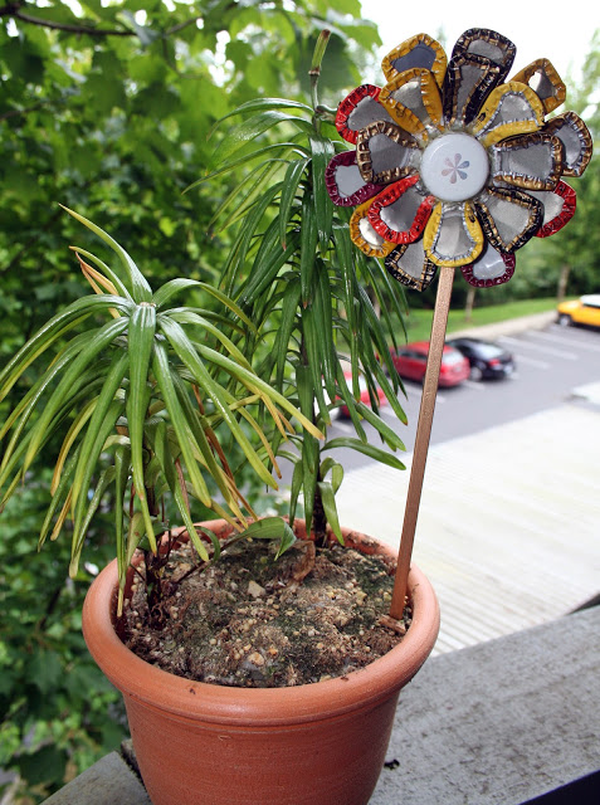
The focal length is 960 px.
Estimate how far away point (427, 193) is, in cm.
44.8
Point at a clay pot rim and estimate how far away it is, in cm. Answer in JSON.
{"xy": [259, 698], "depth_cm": 41.8}
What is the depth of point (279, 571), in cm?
53.2
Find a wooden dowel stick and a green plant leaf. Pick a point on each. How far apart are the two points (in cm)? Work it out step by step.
Wooden dowel stick: pixel (423, 439), depth ≈ 46.8 cm
Green plant leaf: pixel (213, 393), depth ≈ 39.0 cm
Offset across the image ≈ 9.7 cm
Depth offset = 46.8 − 39.0 = 7.8 cm
Total distance = √(offset across the image² + depth offset²) = √(9.7² + 7.8²) = 12.4 cm
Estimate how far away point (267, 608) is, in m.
0.495
